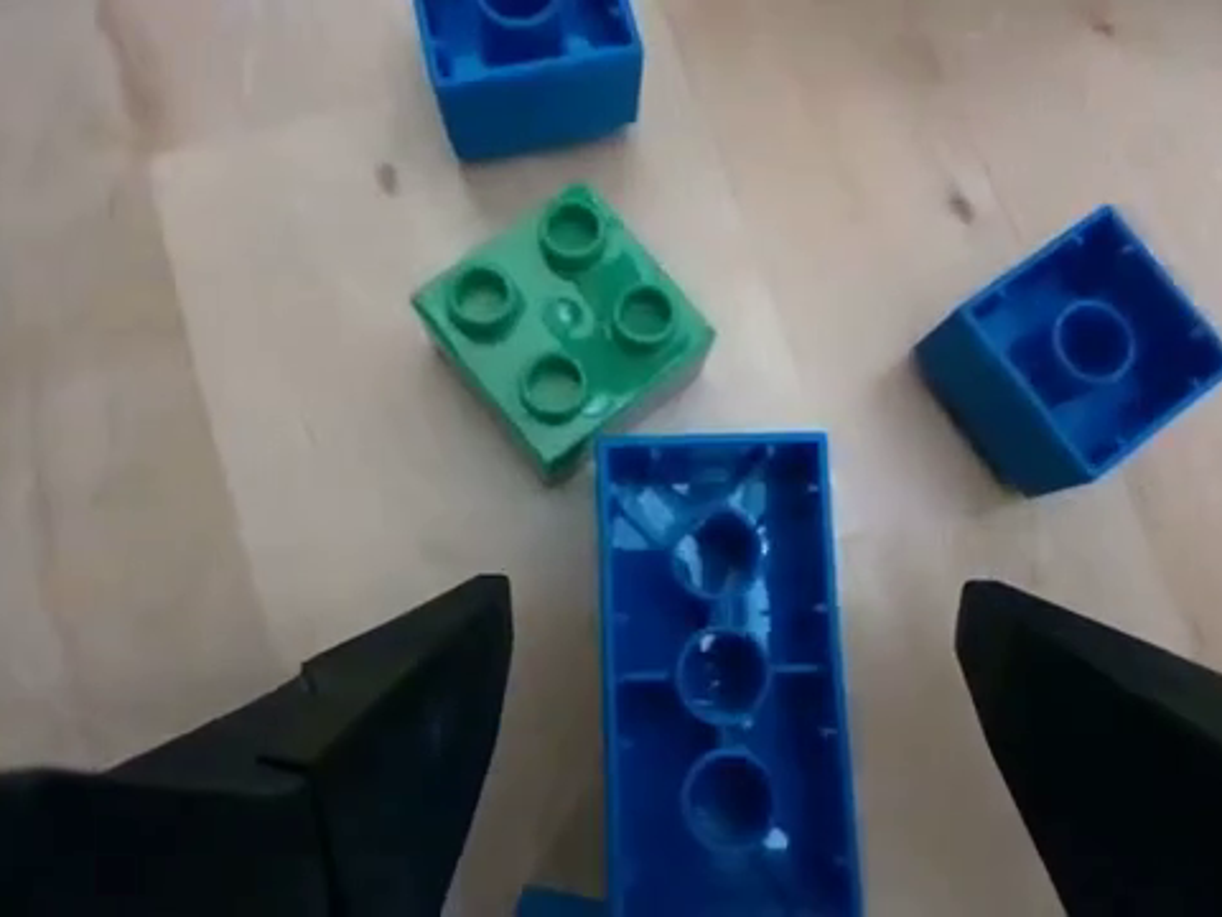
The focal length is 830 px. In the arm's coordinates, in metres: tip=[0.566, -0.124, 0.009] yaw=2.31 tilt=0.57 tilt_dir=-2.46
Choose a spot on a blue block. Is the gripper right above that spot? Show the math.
Blue block: pixel (724, 673)
Going straight down, the gripper lands at: (746, 603)
Gap right in the image ~ -0.004 m
Gap up in the image ~ -0.009 m
Image right, in the arm's axes = (cos(yaw), sin(yaw)) = (cos(2.31), sin(2.31)) = (-0.674, 0.739)
Image up, in the arm's axes = (-sin(yaw), cos(yaw)) = (-0.739, -0.674)
Move = gap right * image right + gap up * image up = -0.004 * (-0.674, 0.739) + (-0.009) * (-0.739, -0.674) = (0.009, 0.003) m
New position = tip + move = (0.566, -0.124) + (0.009, 0.003) = (0.575, -0.121) m
Length of the move = sqrt(0.009**2 + 0.003**2) = 0.009 m
Lined up (within 0.02 m)? 0.009 < 0.02, so yes
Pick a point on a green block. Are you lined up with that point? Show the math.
Green block: pixel (571, 332)
Going straight down, the gripper lands at: (746, 603)
Gap right in the image ~ -0.023 m
Gap up in the image ~ 0.034 m
Image right, in the arm's axes = (cos(yaw), sin(yaw)) = (cos(2.31), sin(2.31)) = (-0.674, 0.739)
Image up, in the arm's axes = (-sin(yaw), cos(yaw)) = (-0.739, -0.674)
Move = gap right * image right + gap up * image up = -0.023 * (-0.674, 0.739) + 0.034 * (-0.739, -0.674) = (-0.010, -0.040) m
New position = tip + move = (0.566, -0.124) + (-0.010, -0.040) = (0.556, -0.164) m
Length of the move = sqrt((-0.010)**2 + (-0.040)**2) = 0.041 m
Lined up (within 0.02 m)? 0.041 >= 0.02, so no
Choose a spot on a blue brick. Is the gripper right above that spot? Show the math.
Blue brick: pixel (530, 59)
Going straight down, the gripper lands at: (746, 603)
Gap right in the image ~ -0.031 m
Gap up in the image ~ 0.076 m
Image right, in the arm's axes = (cos(yaw), sin(yaw)) = (cos(2.31), sin(2.31)) = (-0.674, 0.739)
Image up, in the arm's axes = (-sin(yaw), cos(yaw)) = (-0.739, -0.674)
Move = gap right * image right + gap up * image up = -0.031 * (-0.674, 0.739) + 0.076 * (-0.739, -0.674) = (-0.035, -0.074) m
New position = tip + move = (0.566, -0.124) + (-0.035, -0.074) = (0.531, -0.198) m
Length of the move = sqrt((-0.035)**2 + (-0.074)**2) = 0.082 m
Lined up (within 0.02 m)? 0.082 >= 0.02, so no
